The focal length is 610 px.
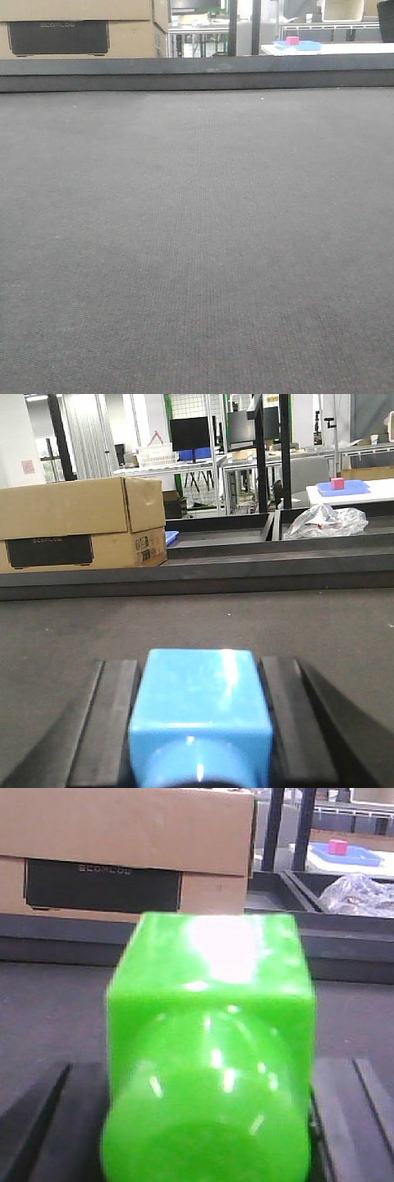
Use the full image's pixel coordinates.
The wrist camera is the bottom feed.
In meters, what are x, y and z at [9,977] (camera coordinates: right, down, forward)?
(-0.274, -0.012, 0.905)

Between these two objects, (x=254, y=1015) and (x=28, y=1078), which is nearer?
(x=254, y=1015)

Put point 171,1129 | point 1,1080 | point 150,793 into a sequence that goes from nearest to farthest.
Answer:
point 171,1129
point 1,1080
point 150,793

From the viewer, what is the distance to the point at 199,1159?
3.36 inches

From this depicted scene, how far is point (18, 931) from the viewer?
36.43 inches

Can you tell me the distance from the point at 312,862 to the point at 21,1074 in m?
1.682

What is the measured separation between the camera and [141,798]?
2.970 feet

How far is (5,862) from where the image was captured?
0.917 meters

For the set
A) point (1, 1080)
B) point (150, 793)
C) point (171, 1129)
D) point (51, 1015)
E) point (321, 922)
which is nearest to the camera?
point (171, 1129)

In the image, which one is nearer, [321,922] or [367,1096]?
[367,1096]

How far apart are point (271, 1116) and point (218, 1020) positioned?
0.051 ft

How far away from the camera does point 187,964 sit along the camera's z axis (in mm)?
100

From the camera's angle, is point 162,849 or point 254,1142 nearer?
point 254,1142

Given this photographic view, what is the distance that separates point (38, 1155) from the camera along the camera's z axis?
0.092 metres

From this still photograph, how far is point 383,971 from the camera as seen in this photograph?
1.013 m

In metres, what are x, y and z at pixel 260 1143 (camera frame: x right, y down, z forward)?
(0.009, 0.021, 0.086)

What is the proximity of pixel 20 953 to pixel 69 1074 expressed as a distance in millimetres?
878

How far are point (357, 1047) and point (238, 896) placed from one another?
1.010 ft

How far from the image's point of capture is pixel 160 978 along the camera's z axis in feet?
0.319

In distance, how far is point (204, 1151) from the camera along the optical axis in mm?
85

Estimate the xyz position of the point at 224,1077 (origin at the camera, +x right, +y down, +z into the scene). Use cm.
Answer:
(0.4, 1.3, 8.6)

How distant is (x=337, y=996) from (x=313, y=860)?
1.331m
